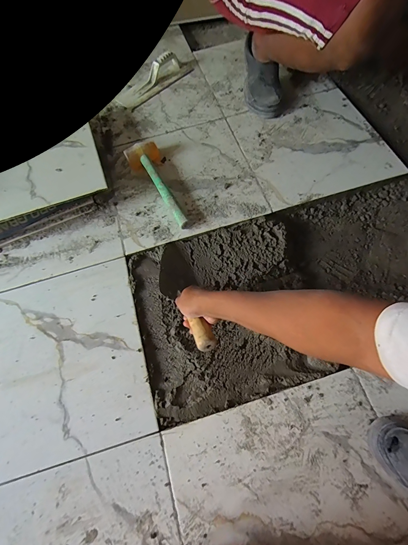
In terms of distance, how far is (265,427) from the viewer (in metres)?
0.49

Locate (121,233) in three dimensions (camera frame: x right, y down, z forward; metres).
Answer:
(-0.219, -0.102, 0.689)

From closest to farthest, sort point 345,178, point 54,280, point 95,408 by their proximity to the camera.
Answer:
1. point 95,408
2. point 54,280
3. point 345,178

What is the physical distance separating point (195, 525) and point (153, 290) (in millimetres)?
442

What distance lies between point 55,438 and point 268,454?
16.00 inches

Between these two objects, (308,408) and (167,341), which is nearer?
(308,408)

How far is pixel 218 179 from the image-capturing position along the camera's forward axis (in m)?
0.74

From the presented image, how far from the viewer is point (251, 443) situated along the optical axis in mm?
481

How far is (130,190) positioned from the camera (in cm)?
75.0

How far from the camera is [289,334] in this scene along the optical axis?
32.8cm

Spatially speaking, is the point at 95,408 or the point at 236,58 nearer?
the point at 95,408

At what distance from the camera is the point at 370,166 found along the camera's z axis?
2.354ft

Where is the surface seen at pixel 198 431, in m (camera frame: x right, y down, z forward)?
(-0.010, 0.303, 0.494)

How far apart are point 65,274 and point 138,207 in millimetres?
259

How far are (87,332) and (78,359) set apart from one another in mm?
58

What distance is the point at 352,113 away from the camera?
81.7 cm

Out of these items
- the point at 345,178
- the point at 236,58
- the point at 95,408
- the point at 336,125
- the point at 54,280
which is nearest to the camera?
the point at 95,408

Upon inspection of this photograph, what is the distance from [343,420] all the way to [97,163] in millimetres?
803

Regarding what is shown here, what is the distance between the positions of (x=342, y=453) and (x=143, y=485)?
1.195ft

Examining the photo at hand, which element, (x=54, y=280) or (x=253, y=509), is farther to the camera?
(x=54, y=280)

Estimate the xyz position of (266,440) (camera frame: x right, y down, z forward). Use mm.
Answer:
(117, 311, 482)

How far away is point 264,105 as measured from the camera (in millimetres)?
814

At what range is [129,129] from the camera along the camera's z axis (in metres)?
0.86
